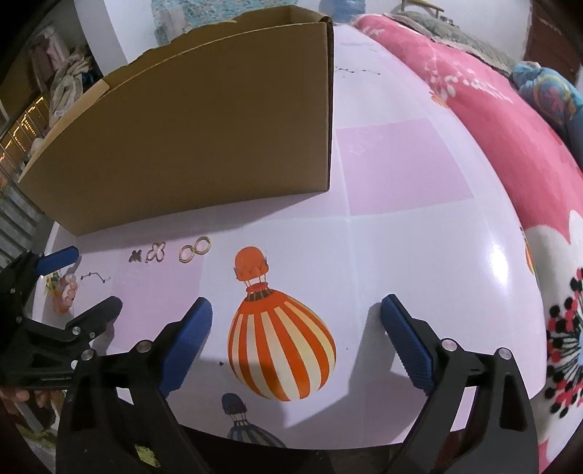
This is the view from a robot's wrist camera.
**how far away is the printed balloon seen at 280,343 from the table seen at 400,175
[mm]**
The direct distance between the table seen at 400,175 and the printed balloon seen at 280,343 works out to 142 mm.

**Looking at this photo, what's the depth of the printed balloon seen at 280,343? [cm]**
In this image, the depth of the printed balloon seen at 280,343 is roughly 11 cm.

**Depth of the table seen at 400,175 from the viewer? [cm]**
The z-distance from the camera to the table seen at 400,175 is 15 cm.

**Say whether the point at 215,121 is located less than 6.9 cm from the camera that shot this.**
no

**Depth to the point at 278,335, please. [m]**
In camera coordinates, the point at 278,335 has a depth of 0.12 m.

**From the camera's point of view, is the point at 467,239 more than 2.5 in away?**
yes

